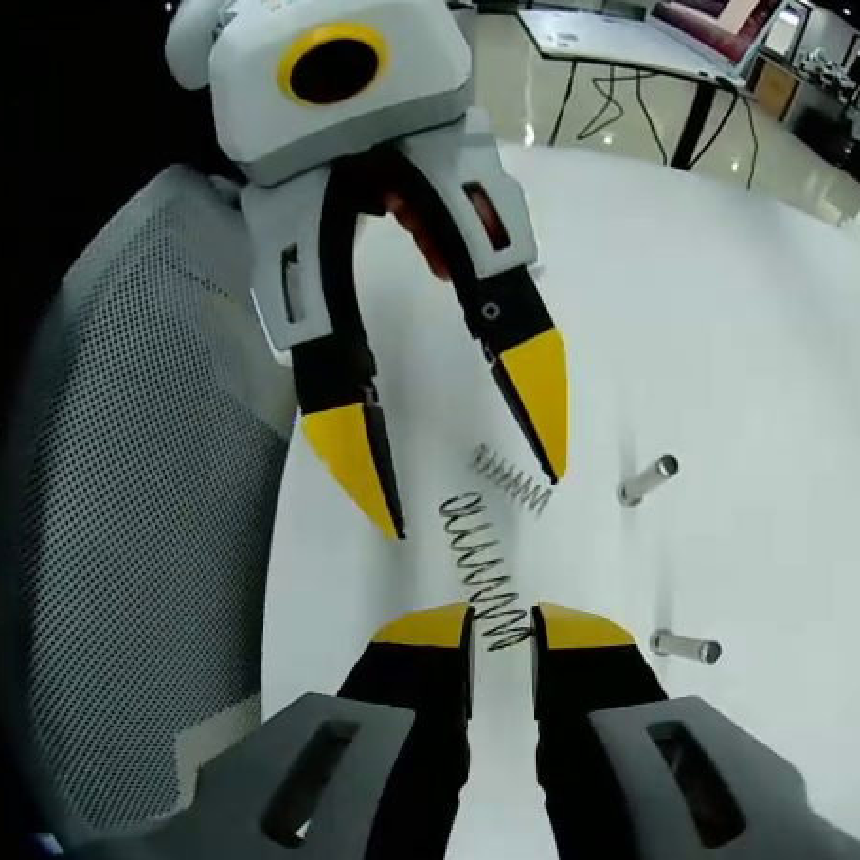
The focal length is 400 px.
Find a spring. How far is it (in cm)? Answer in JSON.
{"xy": [525, 491], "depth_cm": 23.5}
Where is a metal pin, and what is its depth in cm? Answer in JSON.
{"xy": [665, 466], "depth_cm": 18.2}
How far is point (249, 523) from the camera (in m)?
0.236
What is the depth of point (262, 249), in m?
0.104
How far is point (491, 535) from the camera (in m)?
0.225
